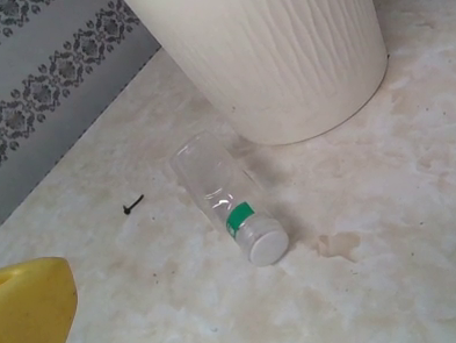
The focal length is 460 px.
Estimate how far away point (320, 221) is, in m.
0.42
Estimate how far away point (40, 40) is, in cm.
74.8
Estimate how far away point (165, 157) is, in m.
0.60
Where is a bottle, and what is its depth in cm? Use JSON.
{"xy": [222, 190], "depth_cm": 43.1}
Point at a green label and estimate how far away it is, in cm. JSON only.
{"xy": [243, 212], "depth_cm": 40.8}
